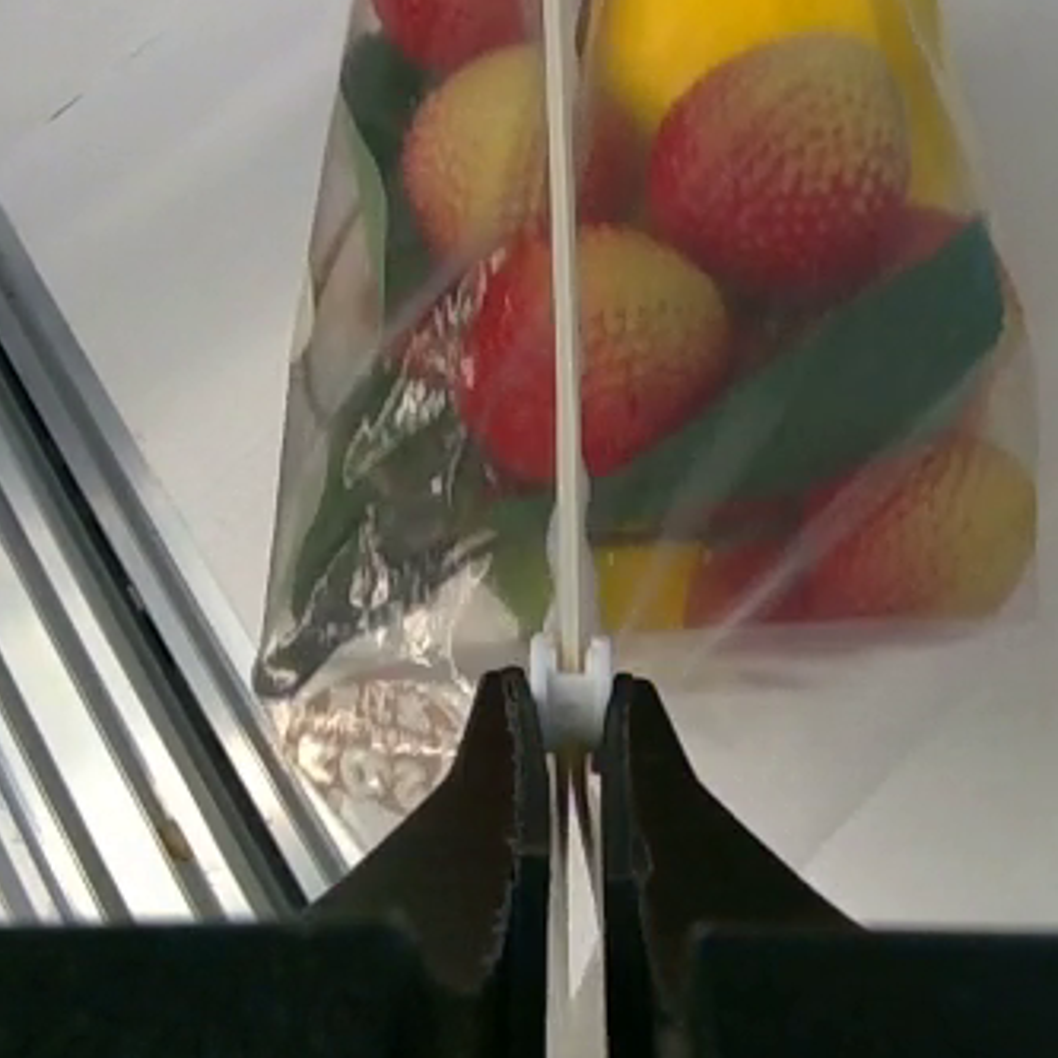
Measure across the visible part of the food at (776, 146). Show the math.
Actual size ~ 3.8 cm
Opposite edges: (776, 42), (776, 293)
Size in pixels = 293 - 42 = 251 px
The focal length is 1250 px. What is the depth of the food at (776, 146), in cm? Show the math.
Depth = focal length * actual size / size in pixels = 1250 * 3.8 / 251 = 18.9 cm
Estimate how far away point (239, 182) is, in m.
0.450
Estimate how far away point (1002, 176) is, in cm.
37.8
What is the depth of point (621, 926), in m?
0.079
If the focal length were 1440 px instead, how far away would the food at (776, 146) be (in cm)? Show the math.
Depth = focal length * actual size / size in pixels = 1440 * 3.8 / 251 = 21.8 cm
